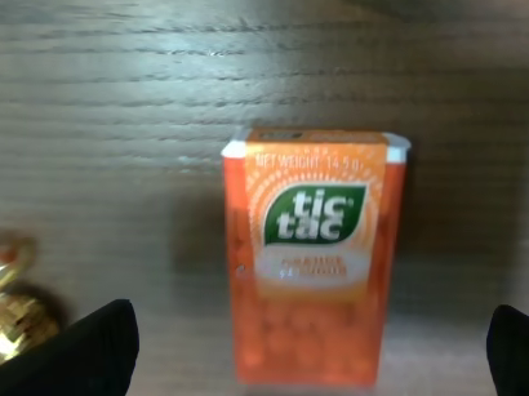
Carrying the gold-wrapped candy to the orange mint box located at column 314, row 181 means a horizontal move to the right in the frame.
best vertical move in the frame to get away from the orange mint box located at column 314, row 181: down
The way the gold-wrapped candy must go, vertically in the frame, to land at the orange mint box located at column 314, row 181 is up.
